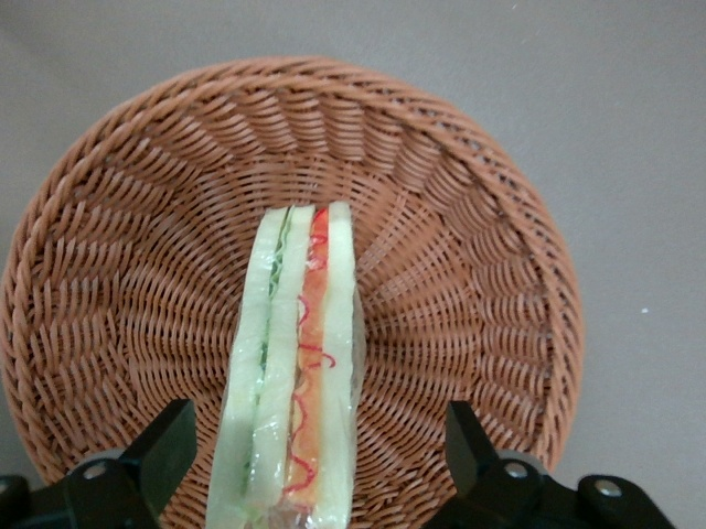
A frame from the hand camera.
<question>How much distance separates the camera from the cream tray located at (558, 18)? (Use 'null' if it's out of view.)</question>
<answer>null</answer>
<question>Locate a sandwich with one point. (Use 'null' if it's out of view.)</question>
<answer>(295, 364)</answer>
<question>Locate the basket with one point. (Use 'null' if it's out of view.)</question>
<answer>(463, 255)</answer>
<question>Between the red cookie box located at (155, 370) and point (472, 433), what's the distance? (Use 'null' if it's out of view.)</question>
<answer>null</answer>
